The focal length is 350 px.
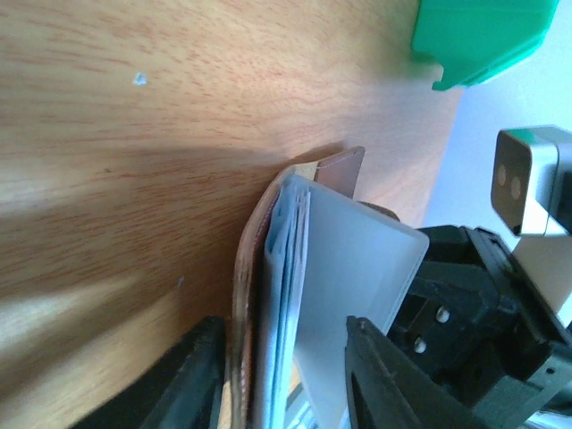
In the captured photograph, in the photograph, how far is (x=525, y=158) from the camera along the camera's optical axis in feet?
0.445

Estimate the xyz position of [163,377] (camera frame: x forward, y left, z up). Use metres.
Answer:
(0.062, 0.022, -0.030)

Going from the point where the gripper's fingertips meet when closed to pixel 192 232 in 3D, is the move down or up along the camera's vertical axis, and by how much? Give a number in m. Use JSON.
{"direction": "up", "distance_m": 0.027}

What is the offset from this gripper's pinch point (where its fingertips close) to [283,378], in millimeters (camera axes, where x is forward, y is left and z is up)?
(13, 0, -18)

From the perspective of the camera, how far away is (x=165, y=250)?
0.331 ft

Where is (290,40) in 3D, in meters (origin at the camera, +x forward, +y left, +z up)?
(0.123, -0.003, 0.061)

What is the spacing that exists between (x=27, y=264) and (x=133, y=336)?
0.041 meters

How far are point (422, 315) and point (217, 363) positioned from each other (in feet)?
0.345

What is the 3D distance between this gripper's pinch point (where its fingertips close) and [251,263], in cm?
2.4

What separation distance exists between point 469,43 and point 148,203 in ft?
0.763

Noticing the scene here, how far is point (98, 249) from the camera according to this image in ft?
0.268

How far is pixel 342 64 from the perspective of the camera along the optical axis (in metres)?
0.165

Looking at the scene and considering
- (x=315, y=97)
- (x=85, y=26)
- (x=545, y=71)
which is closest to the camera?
(x=85, y=26)

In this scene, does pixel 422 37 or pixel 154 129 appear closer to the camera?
pixel 154 129

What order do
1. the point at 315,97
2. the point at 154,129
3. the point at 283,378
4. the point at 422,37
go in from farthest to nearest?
the point at 422,37 → the point at 315,97 → the point at 283,378 → the point at 154,129

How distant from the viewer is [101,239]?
0.082 m

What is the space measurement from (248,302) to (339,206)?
1.82 inches

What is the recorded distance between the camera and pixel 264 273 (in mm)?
108

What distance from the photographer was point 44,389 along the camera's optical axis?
0.263ft

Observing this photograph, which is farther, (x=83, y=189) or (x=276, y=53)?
(x=276, y=53)

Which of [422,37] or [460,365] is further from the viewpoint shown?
[422,37]

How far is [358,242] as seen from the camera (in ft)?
0.410

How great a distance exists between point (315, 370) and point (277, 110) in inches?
3.80

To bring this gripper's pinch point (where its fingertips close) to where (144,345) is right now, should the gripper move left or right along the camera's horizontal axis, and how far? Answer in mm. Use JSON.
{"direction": "left", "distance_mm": 42}

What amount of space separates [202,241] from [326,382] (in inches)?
2.70

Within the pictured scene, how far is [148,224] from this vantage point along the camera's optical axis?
93 mm

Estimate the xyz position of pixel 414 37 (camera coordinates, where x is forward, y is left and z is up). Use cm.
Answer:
(24.7, -9.3, 12.4)
